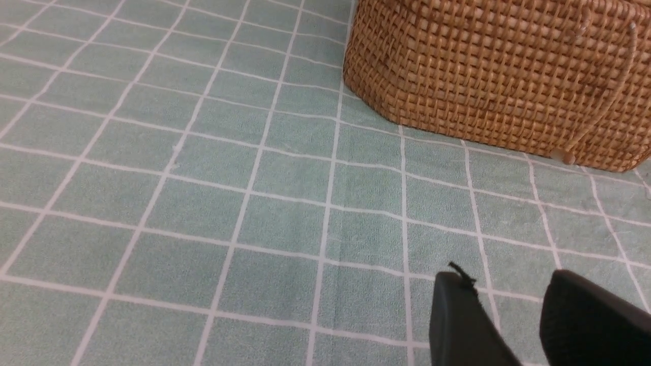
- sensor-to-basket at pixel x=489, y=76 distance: 30.3 centimeters
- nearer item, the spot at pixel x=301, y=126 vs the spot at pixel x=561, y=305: the spot at pixel x=561, y=305
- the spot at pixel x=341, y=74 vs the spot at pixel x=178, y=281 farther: the spot at pixel x=341, y=74
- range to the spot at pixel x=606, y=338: 9.0 centimeters
